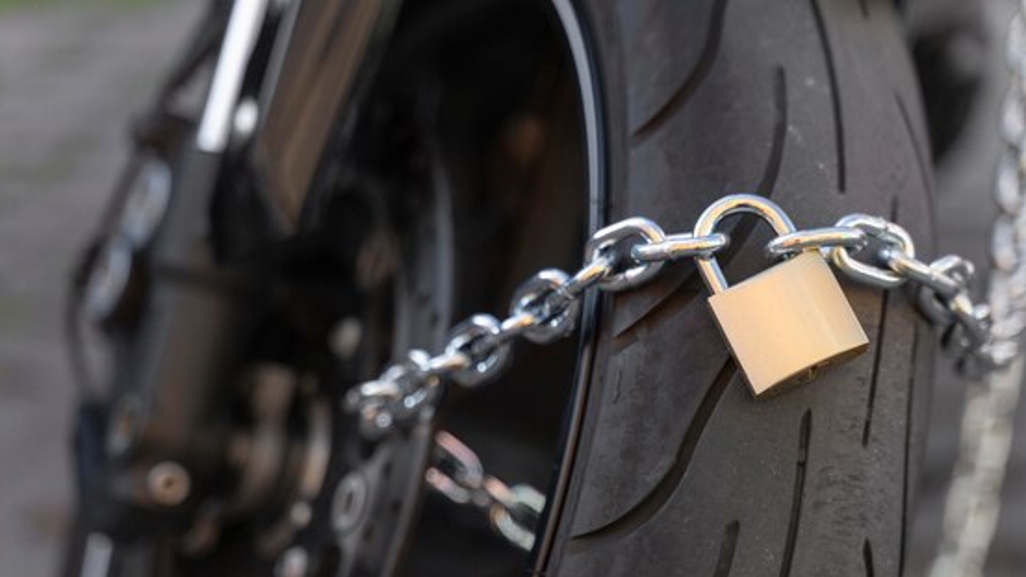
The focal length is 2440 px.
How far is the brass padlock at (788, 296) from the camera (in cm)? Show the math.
Edge pixels: (722, 197), (813, 371)
True span ≈ 6.2 cm
Span in pixels = √((813 − 722)² + (371 − 197)²) = 196 px
Depth = focal length × true span / span in pixels = 2440 × 6.2 / 196 = 77.2 cm
